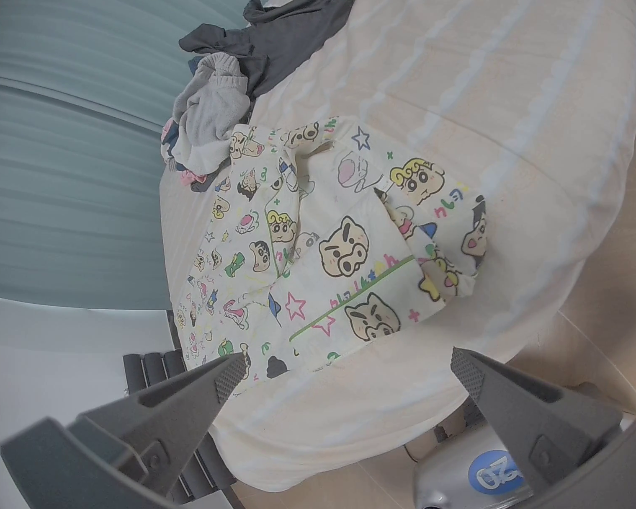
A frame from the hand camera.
Q1. In the actual world, the spot at pixel 333,429 is how far from the spot at pixel 336,364, in m? Tell me briefly.
A1. 0.079m or so.

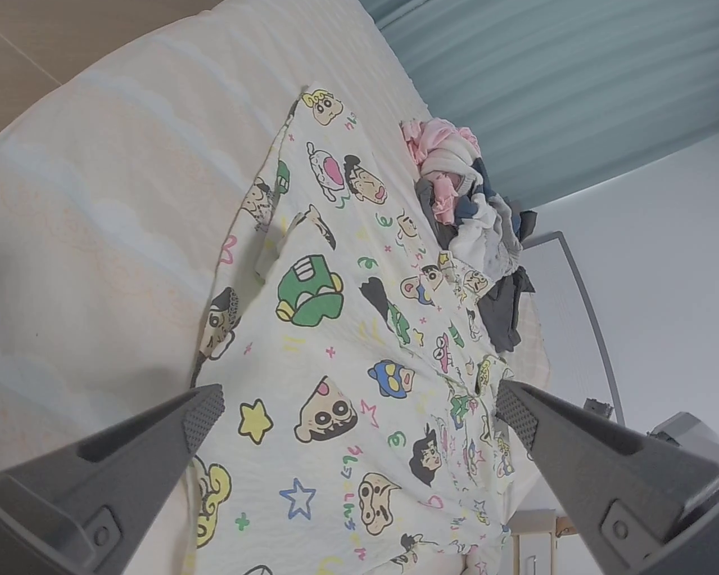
Q2. In the actual world, the spot at pixel 546,112 is how far from the spot at pixel 552,40, in m? Tell me briefly.
A2. 0.424m or so.

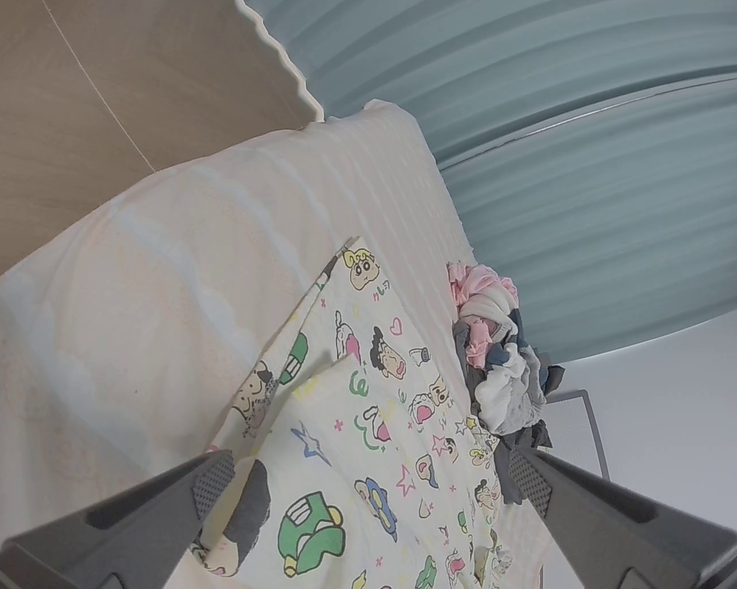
Q3. In the actual world, the spot at pixel 554,426 is how far from the spot at pixel 327,483, in m? Tell me briefly.
A3. 2.073m or so.

